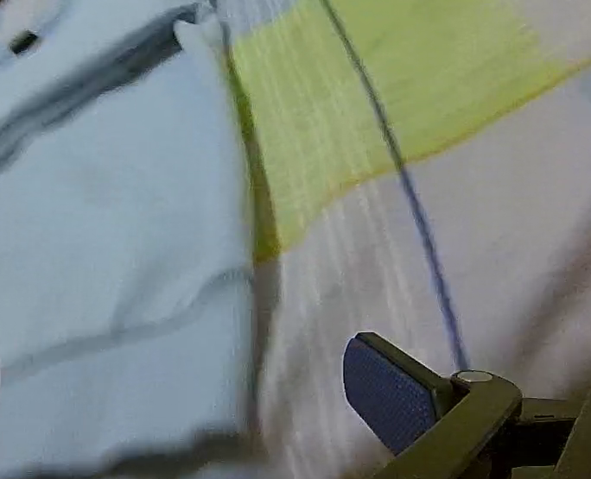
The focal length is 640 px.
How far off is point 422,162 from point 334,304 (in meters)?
0.07

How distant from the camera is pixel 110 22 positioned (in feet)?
1.56

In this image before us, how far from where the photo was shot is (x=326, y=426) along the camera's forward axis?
207mm

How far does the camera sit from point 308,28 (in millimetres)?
379

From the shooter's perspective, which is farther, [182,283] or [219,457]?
[182,283]

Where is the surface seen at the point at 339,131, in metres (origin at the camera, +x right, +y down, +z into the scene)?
(0.021, -0.050, 0.302)

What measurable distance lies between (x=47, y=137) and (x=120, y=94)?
70 mm

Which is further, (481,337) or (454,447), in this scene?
(481,337)

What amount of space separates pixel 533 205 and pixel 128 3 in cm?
38.6

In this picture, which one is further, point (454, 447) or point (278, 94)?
point (278, 94)

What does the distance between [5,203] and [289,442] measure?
12.38 inches

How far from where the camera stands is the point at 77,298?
1.035 ft

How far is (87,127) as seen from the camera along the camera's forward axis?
16.89 inches

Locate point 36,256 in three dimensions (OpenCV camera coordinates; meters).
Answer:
(-0.153, 0.012, 0.363)

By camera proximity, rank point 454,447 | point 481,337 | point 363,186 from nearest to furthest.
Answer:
point 454,447
point 481,337
point 363,186

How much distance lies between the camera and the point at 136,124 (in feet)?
1.31

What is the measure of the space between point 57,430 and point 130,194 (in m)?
0.15

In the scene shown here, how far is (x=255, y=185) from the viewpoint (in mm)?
307

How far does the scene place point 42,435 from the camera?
0.26m

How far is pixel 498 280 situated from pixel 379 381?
0.359ft

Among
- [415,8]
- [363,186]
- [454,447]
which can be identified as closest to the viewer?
[454,447]

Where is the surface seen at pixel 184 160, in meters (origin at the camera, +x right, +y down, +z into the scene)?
(-0.060, -0.042, 0.341)

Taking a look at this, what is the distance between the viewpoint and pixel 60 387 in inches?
10.76
